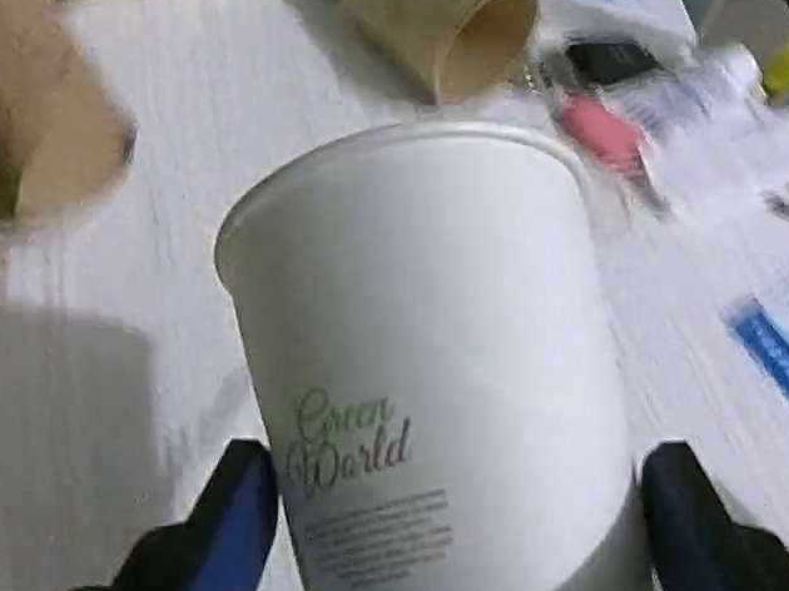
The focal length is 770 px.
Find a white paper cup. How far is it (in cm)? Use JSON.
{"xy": [411, 277], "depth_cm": 9.8}
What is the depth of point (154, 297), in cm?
26.9
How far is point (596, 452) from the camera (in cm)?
10.3
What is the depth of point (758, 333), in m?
0.358
